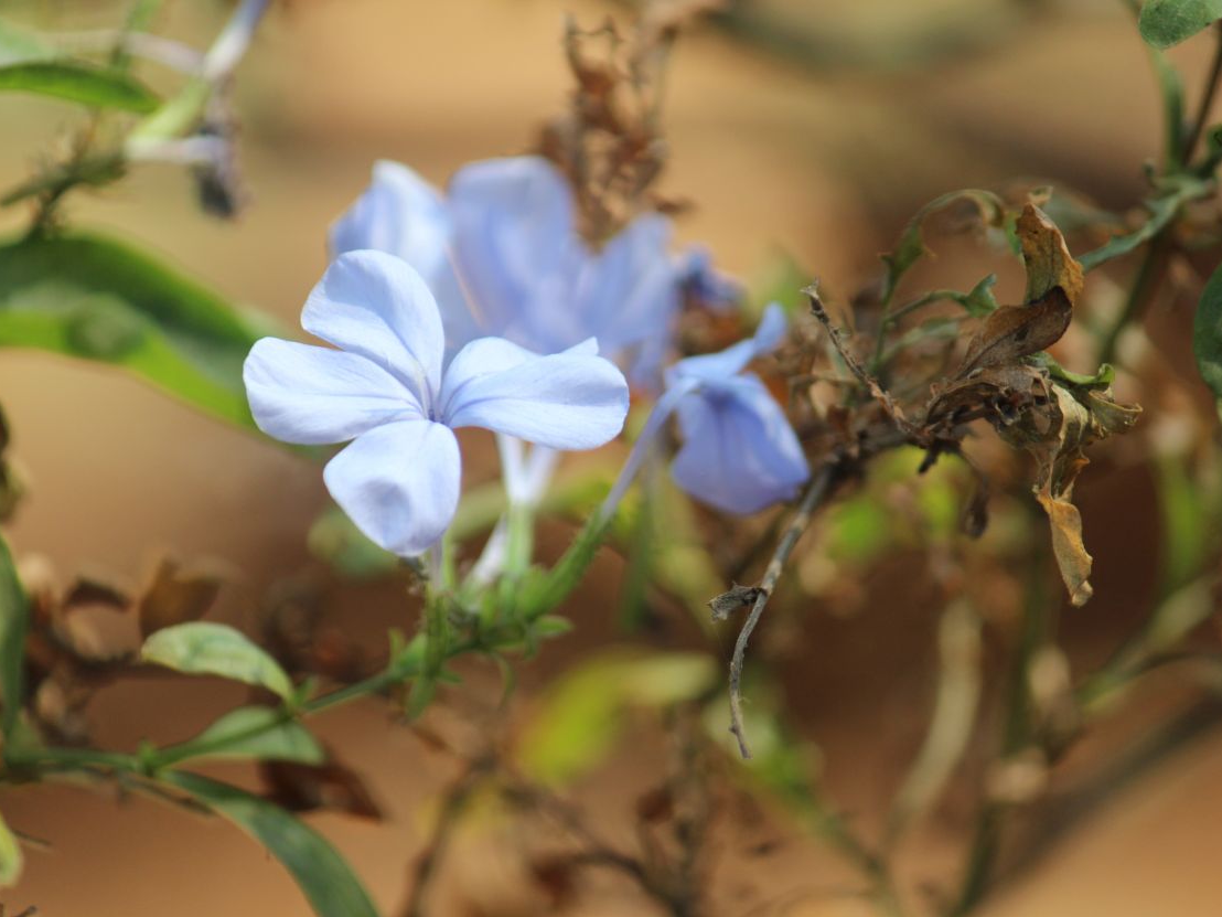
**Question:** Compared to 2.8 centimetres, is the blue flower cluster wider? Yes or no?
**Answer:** yes

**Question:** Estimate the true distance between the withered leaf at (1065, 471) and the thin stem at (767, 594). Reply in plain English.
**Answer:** The vector from the withered leaf at (1065, 471) to the thin stem at (767, 594) has a length of 2.2 centimetres.

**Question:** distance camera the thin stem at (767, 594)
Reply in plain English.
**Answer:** In camera coordinates, the thin stem at (767, 594) has a depth of 13.8 centimetres.

